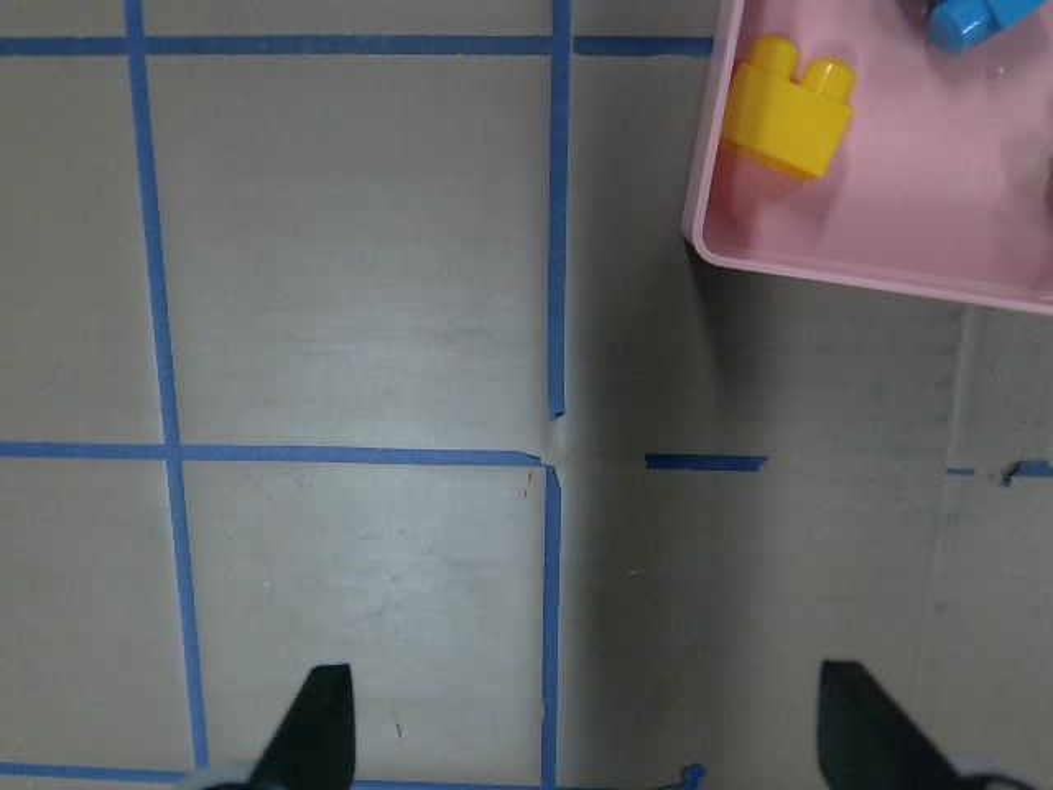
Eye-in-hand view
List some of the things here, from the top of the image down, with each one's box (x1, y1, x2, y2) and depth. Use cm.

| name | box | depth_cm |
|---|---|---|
| pink plastic bin | [683, 0, 1053, 314] | 42.7 |
| yellow toy block | [722, 35, 856, 181] | 40.1 |

